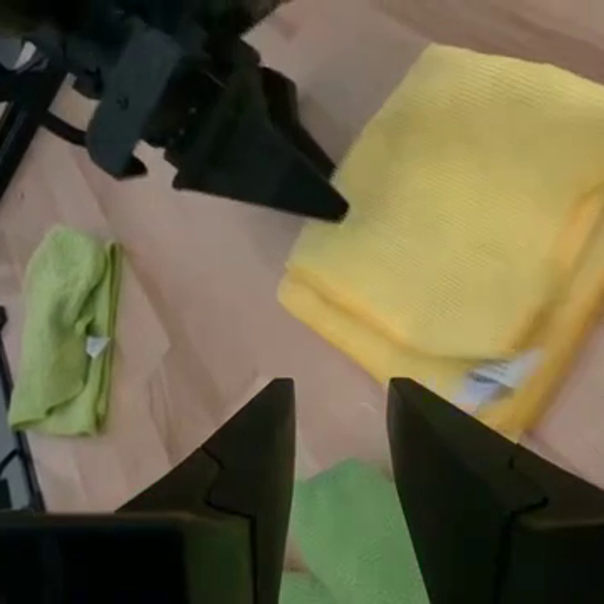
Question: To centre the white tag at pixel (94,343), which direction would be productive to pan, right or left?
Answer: left

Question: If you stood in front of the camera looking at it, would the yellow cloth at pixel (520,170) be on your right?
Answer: no

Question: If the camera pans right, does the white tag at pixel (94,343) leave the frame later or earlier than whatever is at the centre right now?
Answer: earlier

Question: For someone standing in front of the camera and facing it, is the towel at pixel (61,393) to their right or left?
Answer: right

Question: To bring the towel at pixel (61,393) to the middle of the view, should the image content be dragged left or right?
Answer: right

